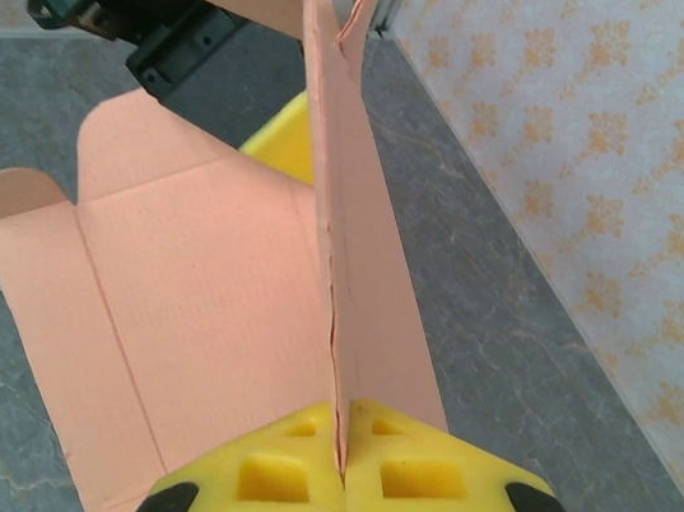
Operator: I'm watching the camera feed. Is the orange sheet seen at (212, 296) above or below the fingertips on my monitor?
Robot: above
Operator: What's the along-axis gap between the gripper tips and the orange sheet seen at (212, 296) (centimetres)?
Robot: 10 centimetres
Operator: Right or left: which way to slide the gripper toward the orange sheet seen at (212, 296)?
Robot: left
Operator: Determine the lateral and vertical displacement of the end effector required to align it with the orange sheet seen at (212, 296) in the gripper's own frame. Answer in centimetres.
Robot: 5 centimetres to the left and 3 centimetres down
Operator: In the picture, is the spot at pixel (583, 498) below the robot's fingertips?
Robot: yes
